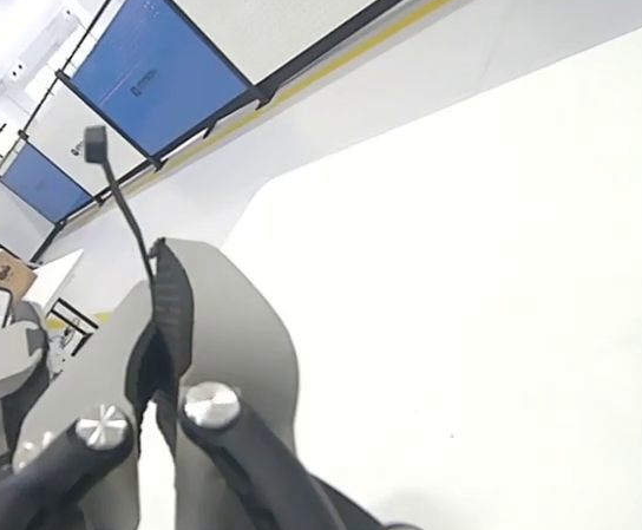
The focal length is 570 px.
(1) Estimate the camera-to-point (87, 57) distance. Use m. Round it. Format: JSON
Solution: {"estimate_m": 3.3}
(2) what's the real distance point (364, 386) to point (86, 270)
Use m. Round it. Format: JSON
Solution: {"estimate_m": 3.3}
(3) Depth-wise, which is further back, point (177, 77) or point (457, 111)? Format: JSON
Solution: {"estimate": "point (177, 77)"}
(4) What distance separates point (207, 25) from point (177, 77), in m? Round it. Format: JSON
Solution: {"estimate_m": 0.4}
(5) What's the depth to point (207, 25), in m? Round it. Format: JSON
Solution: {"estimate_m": 2.9}
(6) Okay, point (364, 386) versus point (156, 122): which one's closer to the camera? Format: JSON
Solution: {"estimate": "point (364, 386)"}
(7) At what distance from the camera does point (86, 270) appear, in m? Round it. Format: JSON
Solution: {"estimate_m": 3.3}
